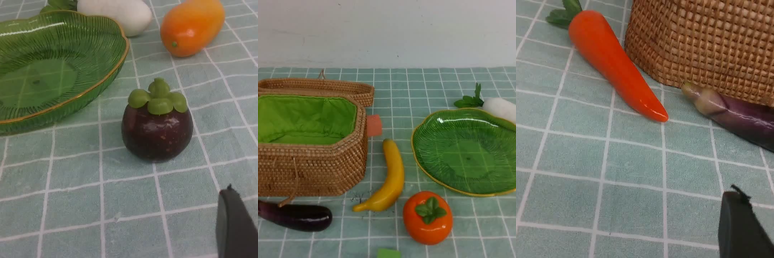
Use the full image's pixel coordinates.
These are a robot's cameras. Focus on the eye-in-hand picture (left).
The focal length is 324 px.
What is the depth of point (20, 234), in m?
0.26
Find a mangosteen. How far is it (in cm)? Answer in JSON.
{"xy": [157, 129], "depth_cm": 26.1}
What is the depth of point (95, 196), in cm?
27.5
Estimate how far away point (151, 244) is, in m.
0.24
